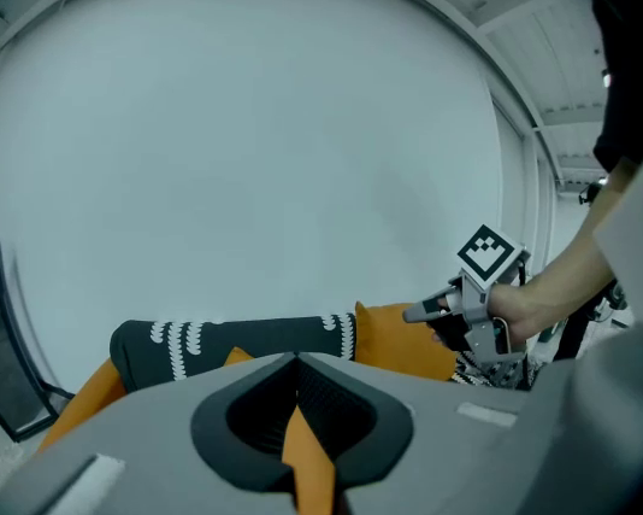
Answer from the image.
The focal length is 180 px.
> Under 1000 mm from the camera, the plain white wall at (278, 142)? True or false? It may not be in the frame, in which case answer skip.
True.
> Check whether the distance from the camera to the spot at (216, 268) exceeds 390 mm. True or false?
True.
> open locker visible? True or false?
False.
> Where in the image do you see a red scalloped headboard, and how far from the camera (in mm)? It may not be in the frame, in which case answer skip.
skip
